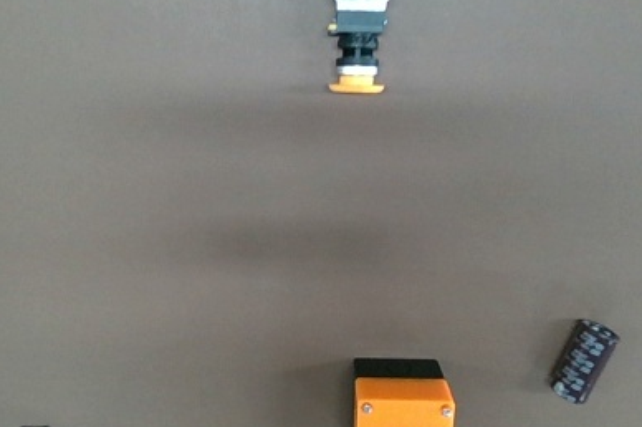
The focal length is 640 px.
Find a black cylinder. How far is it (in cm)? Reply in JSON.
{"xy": [583, 359], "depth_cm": 50.0}
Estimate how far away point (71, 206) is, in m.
0.50
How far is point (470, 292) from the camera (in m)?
0.51
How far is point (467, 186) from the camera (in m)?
0.49
